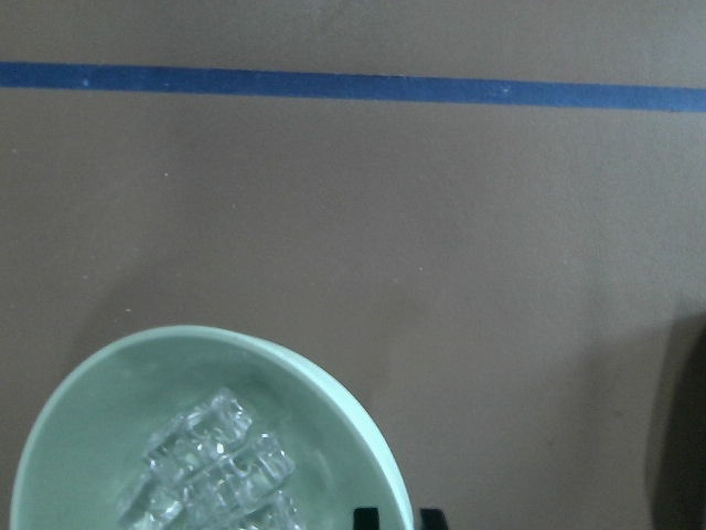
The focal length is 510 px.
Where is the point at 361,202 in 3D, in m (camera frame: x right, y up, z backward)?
(0.003, 0.025, -0.211)

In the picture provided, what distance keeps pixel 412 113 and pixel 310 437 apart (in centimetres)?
13.8

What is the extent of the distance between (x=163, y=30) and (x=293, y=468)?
0.181 metres

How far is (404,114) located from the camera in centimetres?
21.0

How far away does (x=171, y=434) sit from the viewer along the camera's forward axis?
0.198 metres

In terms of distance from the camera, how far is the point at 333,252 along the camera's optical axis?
0.693 ft

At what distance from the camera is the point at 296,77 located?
8.10 inches

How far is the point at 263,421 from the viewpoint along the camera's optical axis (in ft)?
0.661

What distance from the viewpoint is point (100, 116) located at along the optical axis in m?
0.201

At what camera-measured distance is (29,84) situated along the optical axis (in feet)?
0.648

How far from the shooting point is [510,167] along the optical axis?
215mm

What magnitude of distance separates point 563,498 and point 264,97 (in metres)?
0.215

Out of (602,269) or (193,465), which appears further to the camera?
(602,269)

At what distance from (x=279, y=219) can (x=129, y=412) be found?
94 mm

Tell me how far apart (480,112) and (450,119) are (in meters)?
0.013

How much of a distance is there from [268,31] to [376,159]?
0.218 feet

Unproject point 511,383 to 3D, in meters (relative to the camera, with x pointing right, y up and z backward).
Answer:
(0.068, -0.052, -0.221)

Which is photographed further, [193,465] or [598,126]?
[598,126]

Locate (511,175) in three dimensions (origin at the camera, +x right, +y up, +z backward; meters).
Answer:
(0.066, 0.037, -0.216)

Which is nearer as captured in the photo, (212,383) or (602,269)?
(212,383)

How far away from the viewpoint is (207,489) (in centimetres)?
19.6
